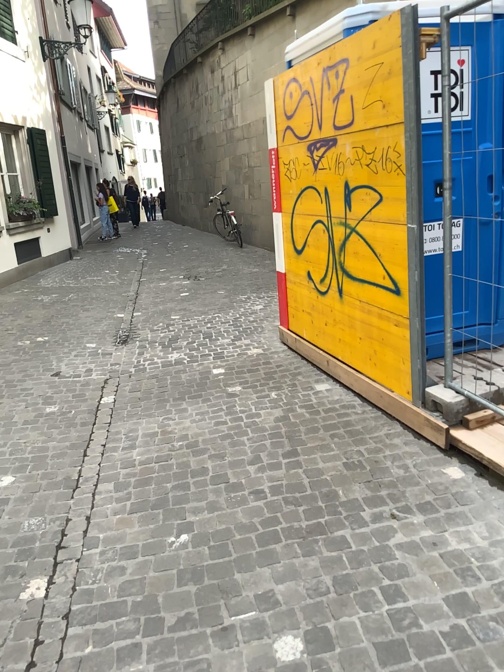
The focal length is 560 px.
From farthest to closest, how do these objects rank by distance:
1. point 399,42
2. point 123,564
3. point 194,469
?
point 194,469 → point 399,42 → point 123,564

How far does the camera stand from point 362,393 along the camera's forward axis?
11.7 feet

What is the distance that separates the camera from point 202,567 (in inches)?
87.8

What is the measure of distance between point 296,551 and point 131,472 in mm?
1118

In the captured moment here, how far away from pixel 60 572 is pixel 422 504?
157 centimetres

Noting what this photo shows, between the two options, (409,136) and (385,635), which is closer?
(385,635)

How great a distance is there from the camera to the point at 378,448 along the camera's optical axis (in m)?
2.97

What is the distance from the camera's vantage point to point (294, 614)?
195 cm

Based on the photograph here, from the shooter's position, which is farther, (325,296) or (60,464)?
(325,296)

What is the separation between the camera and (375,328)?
3381mm

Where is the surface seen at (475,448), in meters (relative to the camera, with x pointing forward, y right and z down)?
(2.71, 1.09, 0.58)

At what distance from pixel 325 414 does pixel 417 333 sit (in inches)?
31.6

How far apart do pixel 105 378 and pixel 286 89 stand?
2580 millimetres

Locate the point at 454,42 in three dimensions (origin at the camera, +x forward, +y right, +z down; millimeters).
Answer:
(3334, 1217, -1716)

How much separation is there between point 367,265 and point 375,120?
0.82 metres

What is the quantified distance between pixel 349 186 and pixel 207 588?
238 cm

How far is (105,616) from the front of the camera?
2.02 m

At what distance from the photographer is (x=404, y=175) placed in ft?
9.08

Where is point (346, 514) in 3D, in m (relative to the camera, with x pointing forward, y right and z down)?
(2.45, 0.42, 0.82)

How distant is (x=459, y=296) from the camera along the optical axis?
3896mm

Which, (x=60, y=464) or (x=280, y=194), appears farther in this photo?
(x=280, y=194)

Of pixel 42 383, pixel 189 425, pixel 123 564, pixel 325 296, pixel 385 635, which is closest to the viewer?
pixel 385 635

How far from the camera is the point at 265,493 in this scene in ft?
8.81
